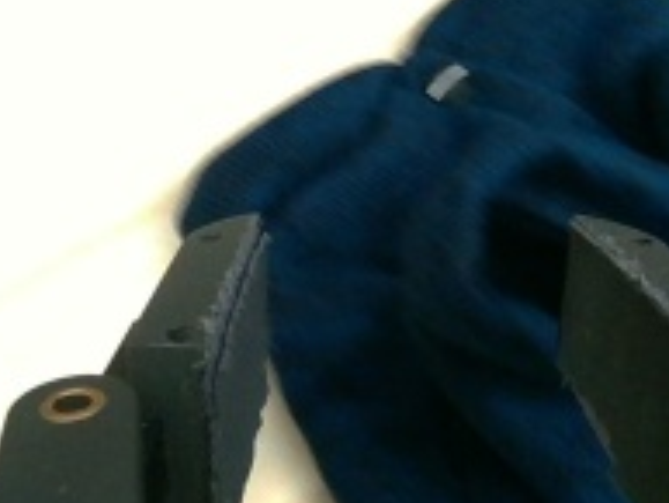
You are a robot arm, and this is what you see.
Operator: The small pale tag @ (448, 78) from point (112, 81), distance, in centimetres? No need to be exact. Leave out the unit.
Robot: 9
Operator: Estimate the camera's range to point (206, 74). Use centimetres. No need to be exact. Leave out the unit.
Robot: 22
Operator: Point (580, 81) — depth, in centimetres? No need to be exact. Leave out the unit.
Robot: 21
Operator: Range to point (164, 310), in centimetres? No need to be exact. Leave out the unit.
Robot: 8
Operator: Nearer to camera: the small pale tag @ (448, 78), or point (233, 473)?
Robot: point (233, 473)
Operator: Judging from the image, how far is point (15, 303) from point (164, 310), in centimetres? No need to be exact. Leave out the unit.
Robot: 11
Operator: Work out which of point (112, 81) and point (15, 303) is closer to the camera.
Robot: point (15, 303)
